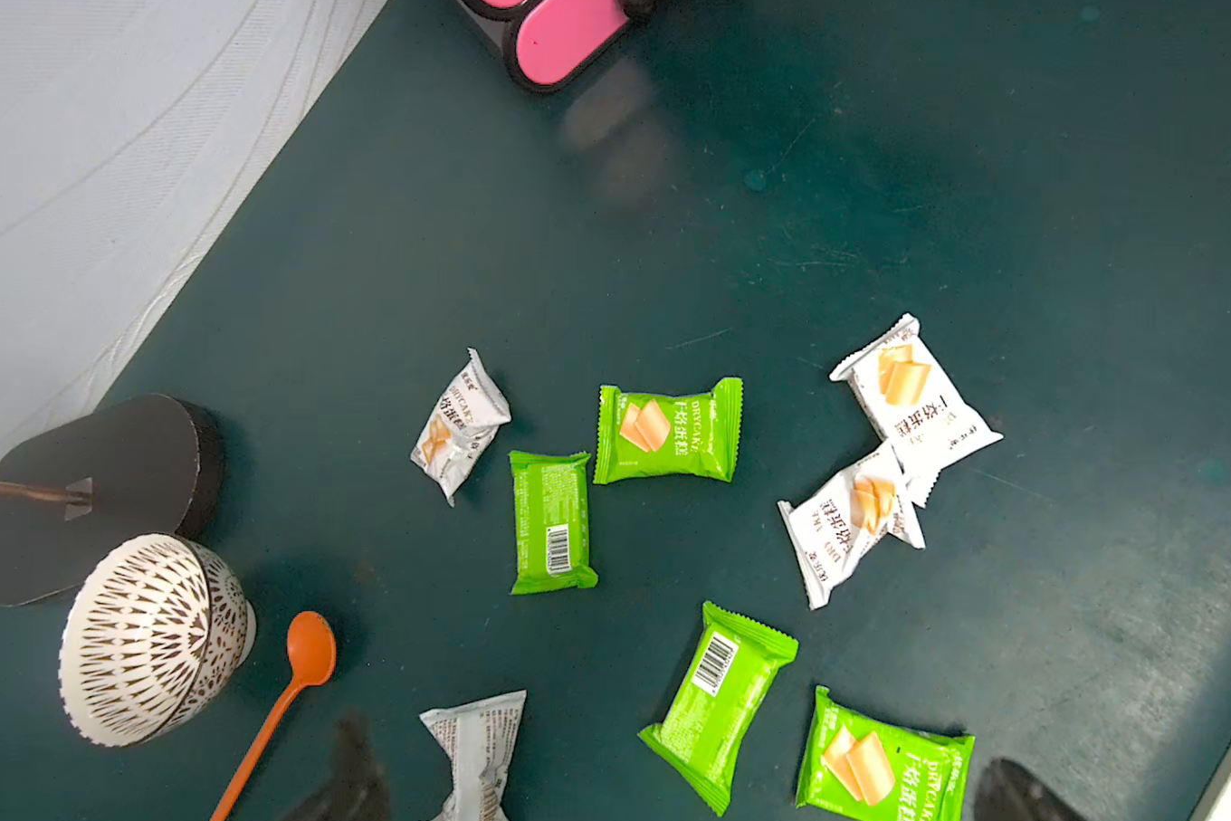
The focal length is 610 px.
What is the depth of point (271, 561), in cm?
41.4
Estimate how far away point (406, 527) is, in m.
0.392
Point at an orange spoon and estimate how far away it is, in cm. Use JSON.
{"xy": [310, 644], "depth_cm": 37.1}
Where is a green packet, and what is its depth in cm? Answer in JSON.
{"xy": [739, 655], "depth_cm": 30.5}
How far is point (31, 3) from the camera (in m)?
0.363
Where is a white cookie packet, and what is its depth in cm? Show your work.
Pixel: (835, 527)
Edge pixels: (797, 556), (901, 497)
Apparent size = sqrt((901 - 797)^2 + (556 - 497)^2) = 120 px
Physical size ≈ 5.8 cm
Depth = focal length * physical size / apparent size = 610 * 5.8 / 120 = 29.5 cm
